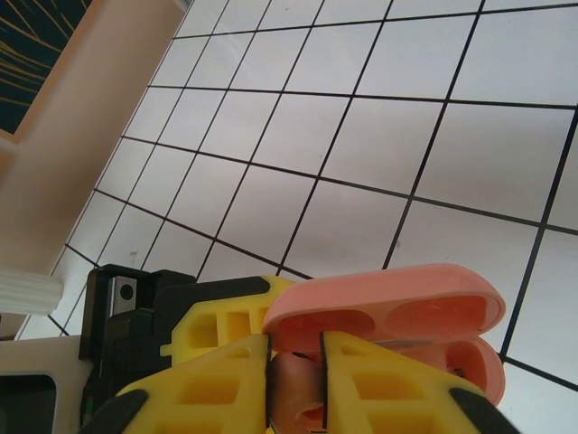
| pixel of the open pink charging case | 388,312 |
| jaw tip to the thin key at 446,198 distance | Not found |
